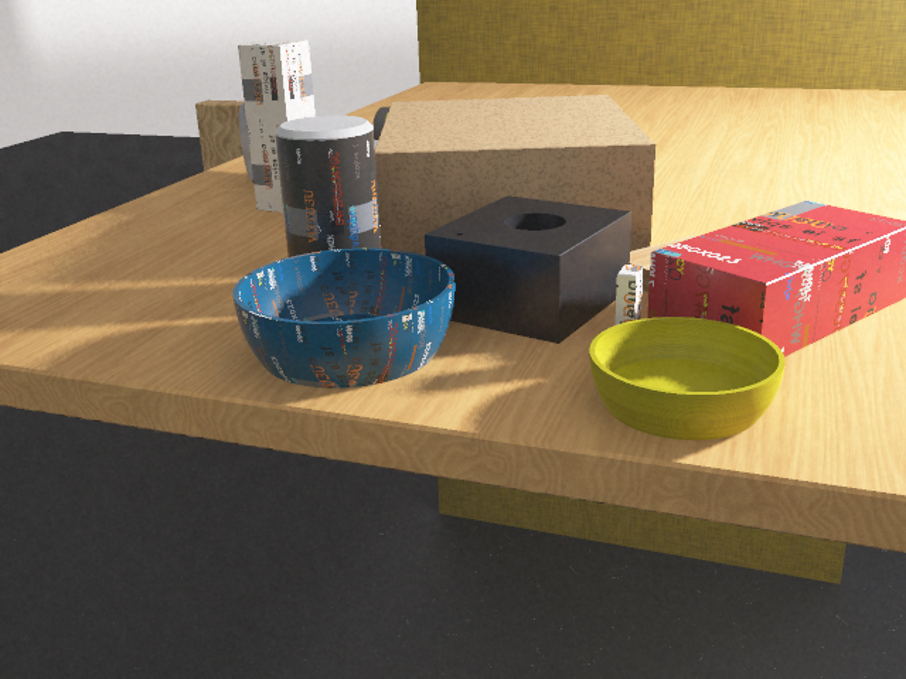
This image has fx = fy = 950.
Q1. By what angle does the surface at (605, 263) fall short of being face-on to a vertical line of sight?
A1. 90 deg

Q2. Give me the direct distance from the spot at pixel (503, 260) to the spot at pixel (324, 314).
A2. 129 millimeters

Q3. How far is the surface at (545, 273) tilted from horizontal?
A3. 90 deg

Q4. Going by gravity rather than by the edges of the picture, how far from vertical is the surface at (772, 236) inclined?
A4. 90 deg

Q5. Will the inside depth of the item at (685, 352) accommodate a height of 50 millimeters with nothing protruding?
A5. no

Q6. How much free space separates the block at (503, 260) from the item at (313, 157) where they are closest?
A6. 51 millimeters

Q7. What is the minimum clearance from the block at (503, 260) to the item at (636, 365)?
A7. 52 millimeters

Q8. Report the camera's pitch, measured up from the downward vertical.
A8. 67 deg

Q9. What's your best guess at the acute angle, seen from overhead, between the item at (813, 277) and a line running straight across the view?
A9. 39 deg

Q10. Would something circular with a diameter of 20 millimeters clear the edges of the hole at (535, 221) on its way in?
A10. yes

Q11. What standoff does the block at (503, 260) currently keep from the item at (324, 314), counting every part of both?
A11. 4 millimeters

